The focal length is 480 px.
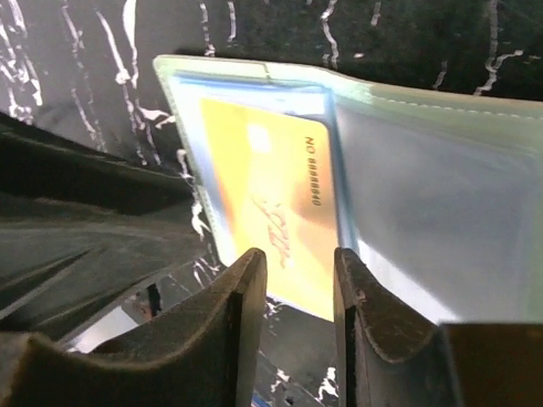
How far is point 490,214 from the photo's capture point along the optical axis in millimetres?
119

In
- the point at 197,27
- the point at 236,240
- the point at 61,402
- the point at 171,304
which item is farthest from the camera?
the point at 171,304

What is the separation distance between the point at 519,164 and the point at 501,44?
0.028 meters

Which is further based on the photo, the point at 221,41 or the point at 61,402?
the point at 221,41

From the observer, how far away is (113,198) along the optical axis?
191 millimetres

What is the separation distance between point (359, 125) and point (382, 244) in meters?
0.041

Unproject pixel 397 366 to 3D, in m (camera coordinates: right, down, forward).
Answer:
(0.013, 0.016, 0.047)

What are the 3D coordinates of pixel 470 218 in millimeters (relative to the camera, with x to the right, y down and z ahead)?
(53, 4, 124)

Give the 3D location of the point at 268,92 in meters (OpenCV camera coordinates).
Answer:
(-0.001, -0.036, 0.155)

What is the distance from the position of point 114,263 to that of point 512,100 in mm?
136

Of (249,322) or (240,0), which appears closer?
(249,322)

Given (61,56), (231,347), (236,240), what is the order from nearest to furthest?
(231,347), (236,240), (61,56)

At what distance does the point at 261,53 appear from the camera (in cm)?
15.3

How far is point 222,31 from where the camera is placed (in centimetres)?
16.0

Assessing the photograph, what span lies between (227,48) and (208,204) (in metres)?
0.075

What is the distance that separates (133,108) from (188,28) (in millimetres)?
70

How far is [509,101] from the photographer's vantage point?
0.105 m

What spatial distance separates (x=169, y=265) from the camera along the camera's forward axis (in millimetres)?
182

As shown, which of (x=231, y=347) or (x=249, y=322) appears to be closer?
(x=231, y=347)

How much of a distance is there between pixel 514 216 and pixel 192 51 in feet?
0.404

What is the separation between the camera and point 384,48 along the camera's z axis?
0.122 meters

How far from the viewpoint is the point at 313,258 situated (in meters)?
0.176

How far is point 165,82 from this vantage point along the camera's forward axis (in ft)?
0.651
